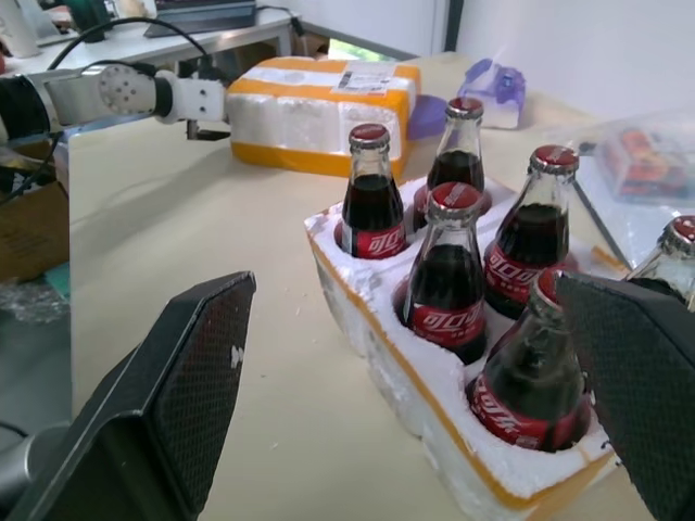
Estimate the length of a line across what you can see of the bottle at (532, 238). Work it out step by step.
Actual size ≈ 10.3 cm
Opposite edges: (498, 311), (574, 153)
Size in pixels = √((574 − 498)² + (311 − 153)²) = 175 px
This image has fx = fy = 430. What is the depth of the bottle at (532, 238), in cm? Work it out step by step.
Distance = focal length × actual size ÷ size in pixels = 430 × 10.3 ÷ 175 = 25.3 cm
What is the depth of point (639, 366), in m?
0.072
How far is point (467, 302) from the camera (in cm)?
23.0
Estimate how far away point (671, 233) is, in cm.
19.5
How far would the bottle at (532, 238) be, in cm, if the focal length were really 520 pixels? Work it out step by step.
Distance = focal length × actual size ÷ size in pixels = 520 × 10.3 ÷ 175 = 30.6 cm
